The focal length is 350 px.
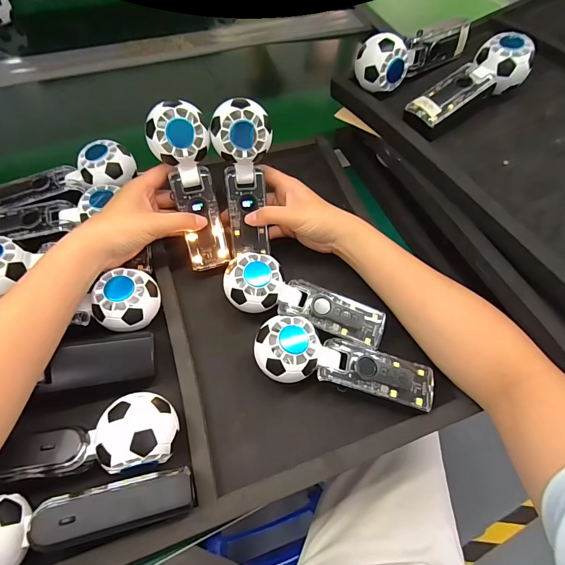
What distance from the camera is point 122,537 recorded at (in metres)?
0.28

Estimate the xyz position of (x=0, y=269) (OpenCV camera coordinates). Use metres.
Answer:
(-0.270, -0.012, 0.336)

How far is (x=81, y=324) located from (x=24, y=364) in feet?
0.29

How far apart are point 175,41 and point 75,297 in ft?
2.18

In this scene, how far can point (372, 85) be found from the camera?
1.458 feet

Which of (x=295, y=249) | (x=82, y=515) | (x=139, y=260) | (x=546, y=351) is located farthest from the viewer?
(x=295, y=249)

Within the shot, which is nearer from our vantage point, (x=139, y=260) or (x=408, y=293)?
(x=408, y=293)

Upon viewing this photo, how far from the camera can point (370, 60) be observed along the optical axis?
1.408 ft

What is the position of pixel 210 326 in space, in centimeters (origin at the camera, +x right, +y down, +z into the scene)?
(-8.0, 4.9, 39.1)

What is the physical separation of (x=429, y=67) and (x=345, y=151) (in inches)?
6.09

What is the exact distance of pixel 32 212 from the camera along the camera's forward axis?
394 mm

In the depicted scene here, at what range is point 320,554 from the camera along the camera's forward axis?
49.5 cm

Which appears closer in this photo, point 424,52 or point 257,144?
point 257,144

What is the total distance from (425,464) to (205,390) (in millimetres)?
367

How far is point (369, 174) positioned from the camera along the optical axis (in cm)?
51.6

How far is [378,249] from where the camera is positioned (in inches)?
14.47

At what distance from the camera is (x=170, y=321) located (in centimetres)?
37.3

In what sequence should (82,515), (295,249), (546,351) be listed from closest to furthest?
1. (82,515)
2. (546,351)
3. (295,249)

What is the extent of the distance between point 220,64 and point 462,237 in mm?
603

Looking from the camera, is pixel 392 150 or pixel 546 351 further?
pixel 392 150

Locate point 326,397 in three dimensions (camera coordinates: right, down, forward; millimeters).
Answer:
(45, 117, 358)

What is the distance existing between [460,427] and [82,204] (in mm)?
616

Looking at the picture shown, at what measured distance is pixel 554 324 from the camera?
0.31m
